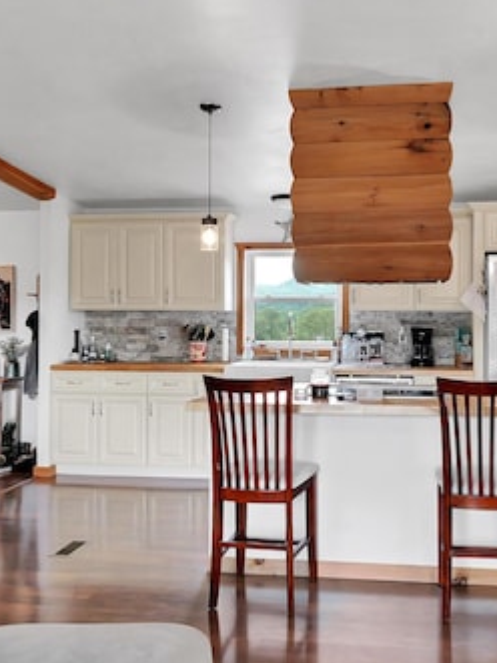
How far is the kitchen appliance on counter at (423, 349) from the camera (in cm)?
553.1
